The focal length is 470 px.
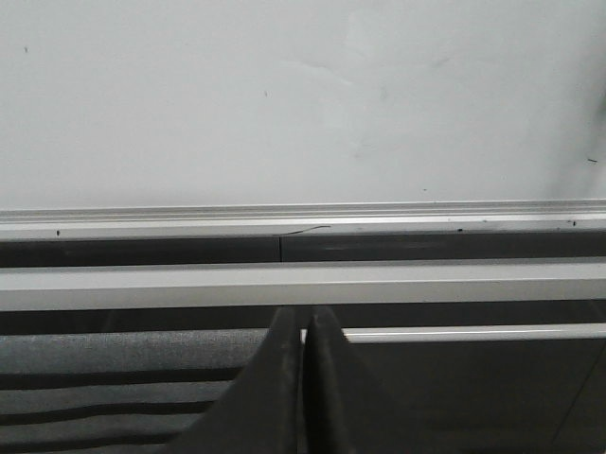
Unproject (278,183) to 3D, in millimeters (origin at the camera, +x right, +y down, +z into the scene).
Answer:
(-13, -13, 248)

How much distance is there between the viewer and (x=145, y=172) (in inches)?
9.60

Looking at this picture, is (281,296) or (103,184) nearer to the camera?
(103,184)

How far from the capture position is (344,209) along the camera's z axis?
10.19 inches

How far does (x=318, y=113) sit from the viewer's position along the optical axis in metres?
0.226

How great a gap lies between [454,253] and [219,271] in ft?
0.474

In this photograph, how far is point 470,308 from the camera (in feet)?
1.023

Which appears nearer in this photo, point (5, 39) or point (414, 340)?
point (5, 39)

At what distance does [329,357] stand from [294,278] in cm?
19.8

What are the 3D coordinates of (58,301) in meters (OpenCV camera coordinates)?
(-0.149, 0.057, 0.286)

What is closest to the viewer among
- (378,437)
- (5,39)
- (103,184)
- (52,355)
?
(378,437)

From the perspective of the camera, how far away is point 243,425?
0.066m

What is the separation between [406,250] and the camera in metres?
0.282

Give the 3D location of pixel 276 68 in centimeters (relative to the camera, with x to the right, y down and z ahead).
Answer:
(-1.3, -6.4, 21.4)

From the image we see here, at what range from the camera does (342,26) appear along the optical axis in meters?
0.204

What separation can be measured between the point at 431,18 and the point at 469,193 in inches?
3.81

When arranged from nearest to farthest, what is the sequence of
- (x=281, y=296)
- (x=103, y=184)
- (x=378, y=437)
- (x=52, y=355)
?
(x=378, y=437), (x=103, y=184), (x=281, y=296), (x=52, y=355)

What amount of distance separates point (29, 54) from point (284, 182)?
5.12 inches

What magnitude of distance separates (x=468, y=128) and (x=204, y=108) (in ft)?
0.423

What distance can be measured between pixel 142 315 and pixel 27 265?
0.074 m

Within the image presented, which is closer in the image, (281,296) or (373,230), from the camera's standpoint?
(373,230)

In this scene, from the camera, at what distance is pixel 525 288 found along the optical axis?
0.291 m

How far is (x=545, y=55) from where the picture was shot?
0.693 feet
